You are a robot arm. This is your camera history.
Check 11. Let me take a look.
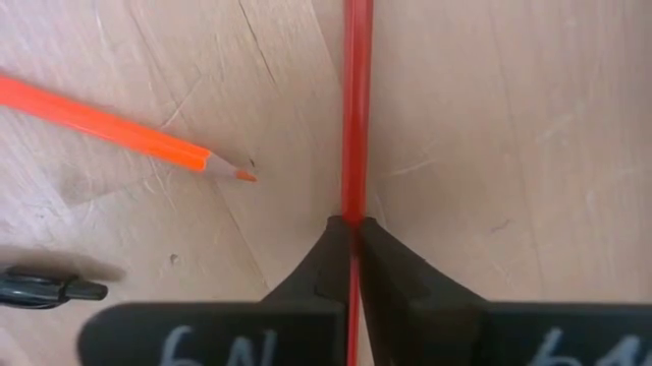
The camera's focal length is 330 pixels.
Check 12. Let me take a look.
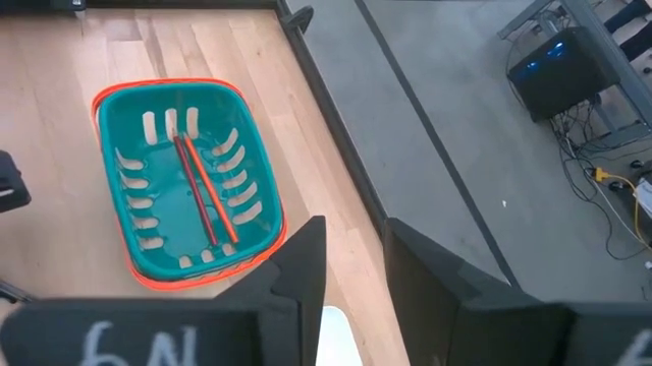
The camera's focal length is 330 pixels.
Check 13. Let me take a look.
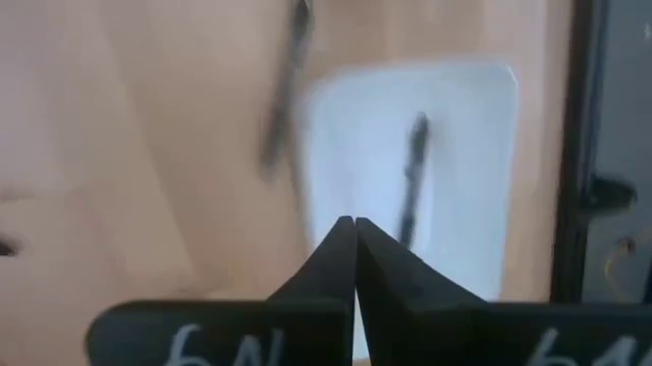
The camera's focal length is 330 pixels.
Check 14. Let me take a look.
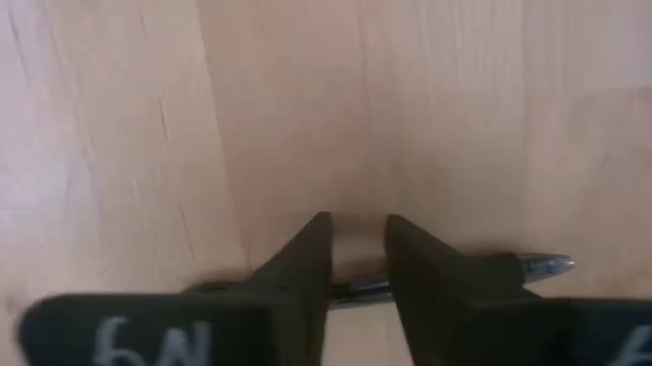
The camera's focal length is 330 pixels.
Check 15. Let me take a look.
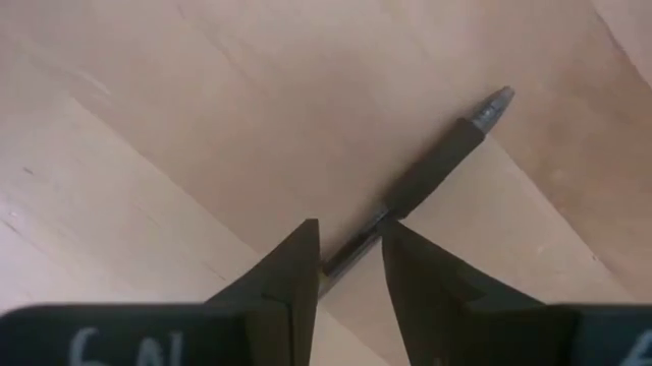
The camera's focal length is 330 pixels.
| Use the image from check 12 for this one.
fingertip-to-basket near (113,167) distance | 30.2 cm. |
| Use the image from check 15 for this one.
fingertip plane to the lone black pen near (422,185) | 1.3 cm. |
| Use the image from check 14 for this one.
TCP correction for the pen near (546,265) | 5.5 cm to the right, 0.1 cm down. |
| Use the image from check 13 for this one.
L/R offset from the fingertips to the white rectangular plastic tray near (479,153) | 13.6 cm to the right. |
